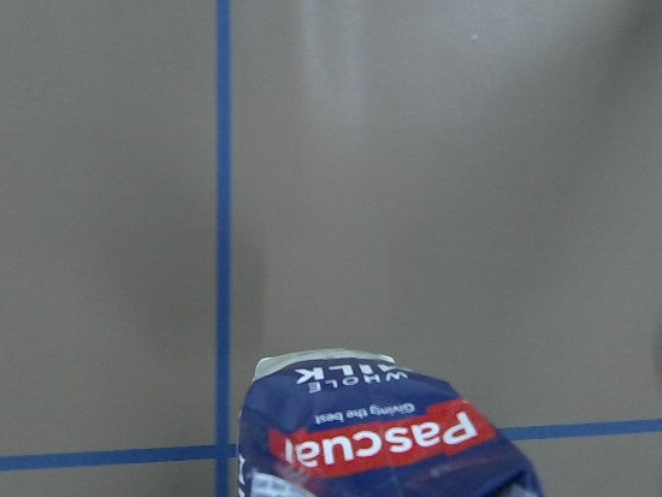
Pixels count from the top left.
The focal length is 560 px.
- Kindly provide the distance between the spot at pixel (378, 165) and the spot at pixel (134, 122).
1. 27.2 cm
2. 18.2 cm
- 2. 18.2 cm
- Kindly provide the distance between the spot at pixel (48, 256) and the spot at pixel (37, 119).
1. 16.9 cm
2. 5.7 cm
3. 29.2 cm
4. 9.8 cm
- 4. 9.8 cm
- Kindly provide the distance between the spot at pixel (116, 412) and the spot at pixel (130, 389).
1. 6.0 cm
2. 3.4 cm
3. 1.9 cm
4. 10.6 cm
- 3. 1.9 cm
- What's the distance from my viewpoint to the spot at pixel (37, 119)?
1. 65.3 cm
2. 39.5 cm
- 2. 39.5 cm
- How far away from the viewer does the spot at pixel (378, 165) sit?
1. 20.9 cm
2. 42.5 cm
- 2. 42.5 cm
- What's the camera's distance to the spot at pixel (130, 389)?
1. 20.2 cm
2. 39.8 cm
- 2. 39.8 cm
